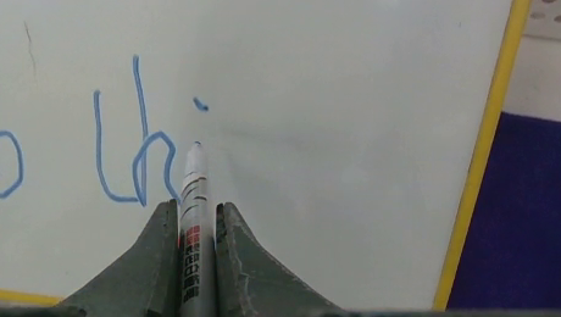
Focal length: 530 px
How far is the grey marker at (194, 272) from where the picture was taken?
approximately 10.8 centimetres

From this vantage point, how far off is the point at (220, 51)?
approximately 21.7 centimetres

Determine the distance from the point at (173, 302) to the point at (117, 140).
approximately 15.3 centimetres

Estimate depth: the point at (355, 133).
approximately 23.2 centimetres

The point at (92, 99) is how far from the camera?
approximately 22.7 centimetres

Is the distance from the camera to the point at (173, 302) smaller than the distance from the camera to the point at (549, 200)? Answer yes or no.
yes

